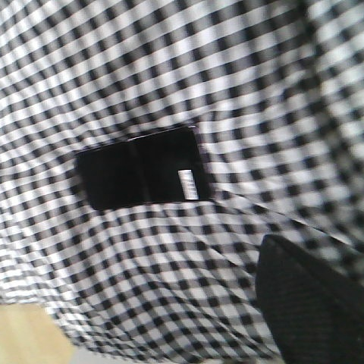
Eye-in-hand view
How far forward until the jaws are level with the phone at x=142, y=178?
Approx. 10.6 in.
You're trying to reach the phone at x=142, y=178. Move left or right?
Right for the phone at x=142, y=178.
